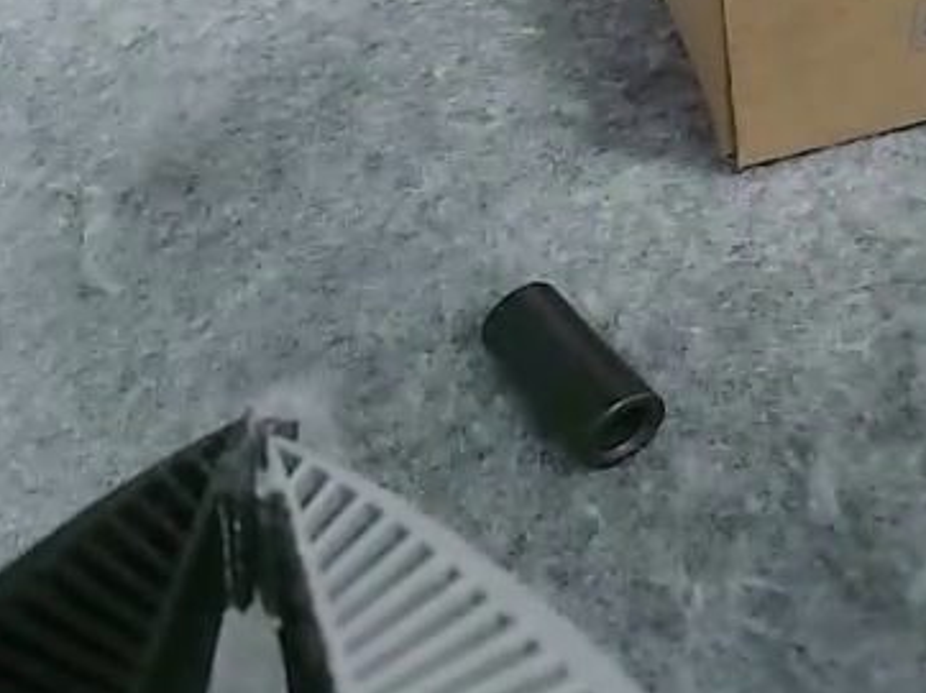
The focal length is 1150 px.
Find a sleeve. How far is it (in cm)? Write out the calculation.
Pixel: (576, 379)
Opposite edges: (494, 306), (639, 450)
Apparent size = √((639 − 494)² + (450 − 306)²) = 204 px
Physical size ≈ 3.7 cm
Distance from the camera = focal length × physical size ÷ apparent size = 1150 × 3.7 ÷ 204 = 20.9 cm
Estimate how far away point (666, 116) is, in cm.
25.4
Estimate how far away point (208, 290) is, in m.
0.27
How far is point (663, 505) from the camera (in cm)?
19.7
